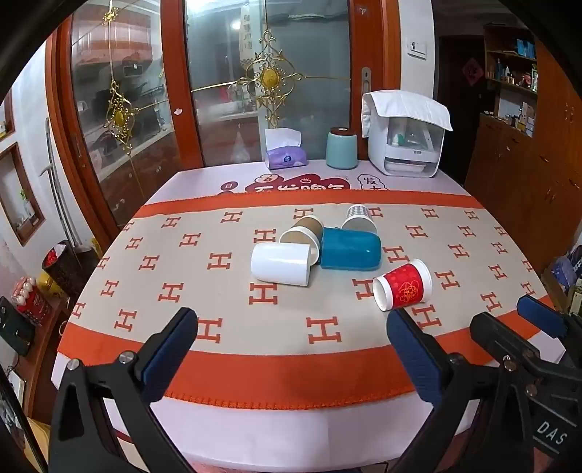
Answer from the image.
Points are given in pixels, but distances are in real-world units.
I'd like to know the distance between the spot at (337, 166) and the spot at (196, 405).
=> roughly 750 mm
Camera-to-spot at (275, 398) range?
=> roughly 229 mm
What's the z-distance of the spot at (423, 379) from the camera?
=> roughly 66 mm
